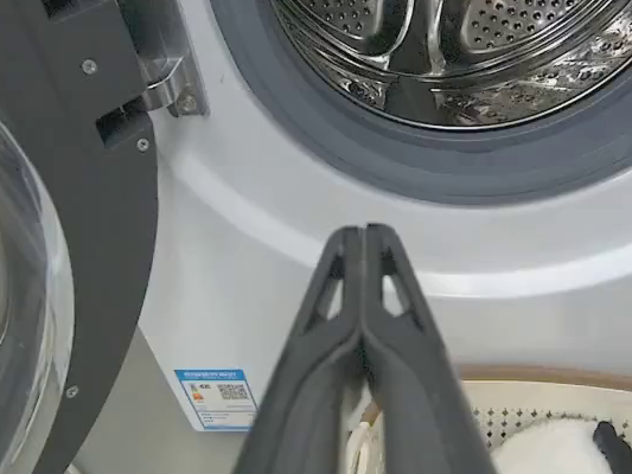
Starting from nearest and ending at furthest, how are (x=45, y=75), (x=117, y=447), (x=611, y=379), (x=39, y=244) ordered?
(x=39, y=244) < (x=45, y=75) < (x=611, y=379) < (x=117, y=447)

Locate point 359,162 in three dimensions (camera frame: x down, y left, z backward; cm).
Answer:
(-5.3, -3.1, -41.4)

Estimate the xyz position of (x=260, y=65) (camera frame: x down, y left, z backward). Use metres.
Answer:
(-0.110, 0.037, -0.370)

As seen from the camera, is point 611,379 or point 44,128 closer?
point 44,128

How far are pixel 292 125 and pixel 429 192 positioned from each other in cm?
11.3

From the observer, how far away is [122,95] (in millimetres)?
326

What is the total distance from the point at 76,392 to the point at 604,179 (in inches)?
14.66

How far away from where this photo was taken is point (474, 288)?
0.46 metres

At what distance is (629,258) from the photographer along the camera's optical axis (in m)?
0.42

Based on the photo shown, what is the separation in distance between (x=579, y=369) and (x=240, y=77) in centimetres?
36.8

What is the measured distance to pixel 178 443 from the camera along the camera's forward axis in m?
0.67

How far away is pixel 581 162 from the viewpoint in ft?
1.27

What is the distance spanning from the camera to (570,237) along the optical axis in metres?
0.43

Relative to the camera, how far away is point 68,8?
0.964 ft

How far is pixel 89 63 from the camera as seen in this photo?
0.999ft

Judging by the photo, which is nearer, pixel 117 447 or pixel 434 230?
pixel 434 230

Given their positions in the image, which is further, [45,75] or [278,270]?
[278,270]

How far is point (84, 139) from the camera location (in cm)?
31.6

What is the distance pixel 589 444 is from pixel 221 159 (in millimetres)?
372

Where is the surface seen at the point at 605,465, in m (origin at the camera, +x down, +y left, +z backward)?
(0.182, -0.229, -0.453)

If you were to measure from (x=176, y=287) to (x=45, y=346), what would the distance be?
0.780 ft

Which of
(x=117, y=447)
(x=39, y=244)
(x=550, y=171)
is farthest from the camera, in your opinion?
(x=117, y=447)
